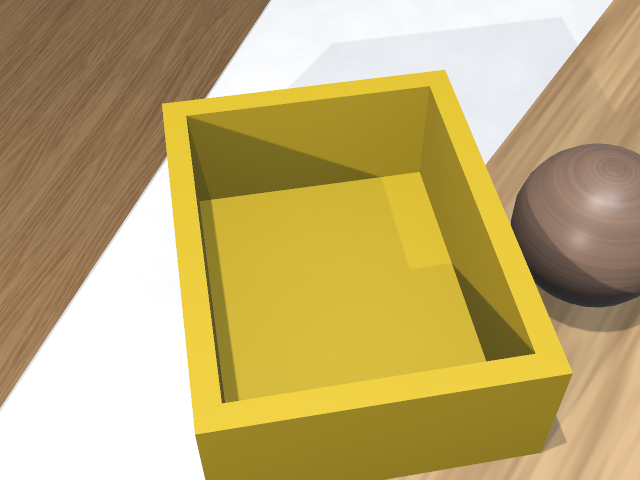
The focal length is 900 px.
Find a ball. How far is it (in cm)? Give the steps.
Pixel: (583, 225)
Edges: (575, 147), (575, 304)
Size in the image = 304 − 147 = 157 px
Physical size ≈ 5.1 cm
Depth = focal length × physical size / size in the image = 900 × 5.1 / 157 = 29.2 cm
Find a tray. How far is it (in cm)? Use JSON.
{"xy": [353, 286], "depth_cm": 31.5}
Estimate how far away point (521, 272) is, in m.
0.26
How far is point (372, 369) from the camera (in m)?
0.29
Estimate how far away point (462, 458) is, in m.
0.27
